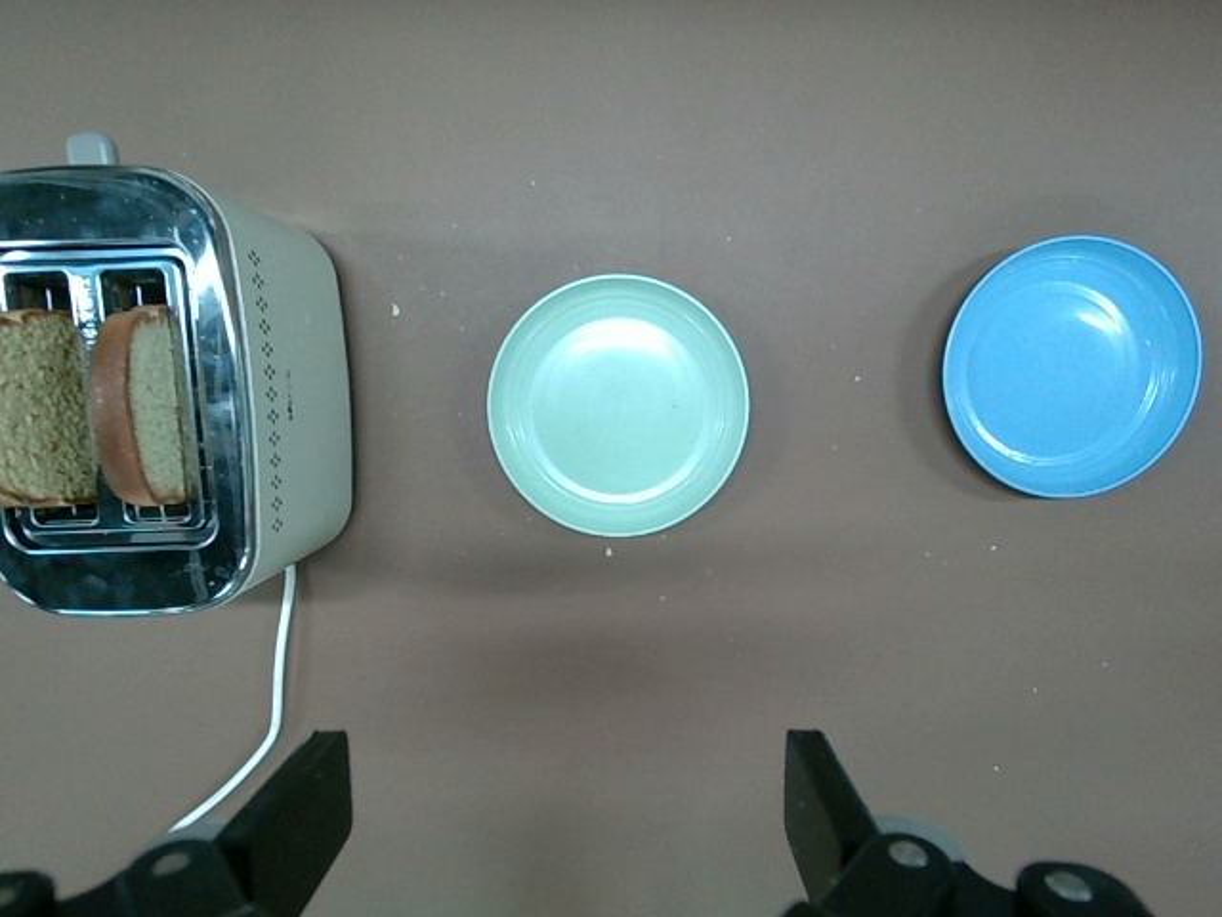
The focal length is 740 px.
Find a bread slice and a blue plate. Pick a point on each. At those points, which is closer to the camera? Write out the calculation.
Bread slice: at (48, 467), depth ≈ 40.0 cm
Blue plate: at (1072, 367), depth ≈ 56.8 cm
Comparison: 40.0 < 56.8
Answer: bread slice
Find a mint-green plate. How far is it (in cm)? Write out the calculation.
Position in the image: (617, 386)
Edges: (487, 405), (747, 405)
Apparent size = 747 − 487 = 260 px
Actual size ≈ 19.7 cm
Depth = focal length × actual size / apparent size = 740 × 19.7 / 260 = 56.1 cm
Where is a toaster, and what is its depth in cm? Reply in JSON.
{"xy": [104, 237], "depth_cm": 38.9}
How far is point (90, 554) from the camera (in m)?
0.413
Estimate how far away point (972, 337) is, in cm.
56.3
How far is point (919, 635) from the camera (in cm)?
60.7
